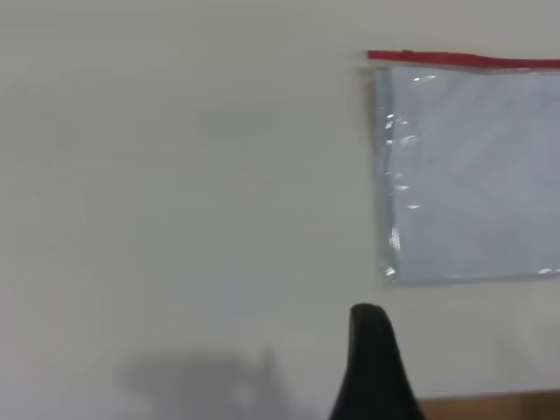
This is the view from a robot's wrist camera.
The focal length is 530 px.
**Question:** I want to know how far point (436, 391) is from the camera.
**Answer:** 49.6 cm

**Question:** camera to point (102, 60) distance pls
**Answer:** 53.0 cm

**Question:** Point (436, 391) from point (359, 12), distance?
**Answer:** 38.8 cm

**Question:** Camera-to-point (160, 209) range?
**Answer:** 50.3 cm

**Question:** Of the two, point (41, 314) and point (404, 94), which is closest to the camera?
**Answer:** point (41, 314)

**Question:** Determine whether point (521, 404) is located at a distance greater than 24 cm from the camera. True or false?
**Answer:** true

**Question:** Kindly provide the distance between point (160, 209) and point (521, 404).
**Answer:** 38.1 cm

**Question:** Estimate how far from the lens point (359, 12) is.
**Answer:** 56.9 cm

